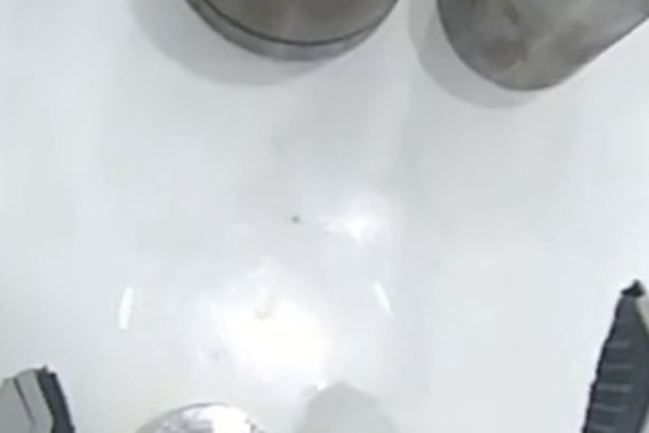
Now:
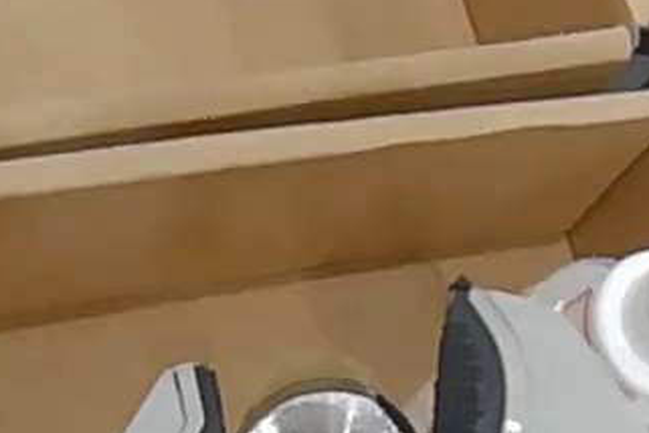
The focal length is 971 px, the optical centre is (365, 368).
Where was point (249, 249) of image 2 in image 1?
out of view
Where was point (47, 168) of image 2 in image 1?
out of view
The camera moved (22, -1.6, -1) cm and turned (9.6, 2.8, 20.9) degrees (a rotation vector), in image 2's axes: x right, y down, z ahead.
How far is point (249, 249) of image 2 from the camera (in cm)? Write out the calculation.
Match in image 1: out of view, so can't triangulate
Estimated depth ≈ 25.0 cm
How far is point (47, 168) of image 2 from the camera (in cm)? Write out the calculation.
Match in image 1: out of view, so can't triangulate
Estimated depth ≈ 19.8 cm
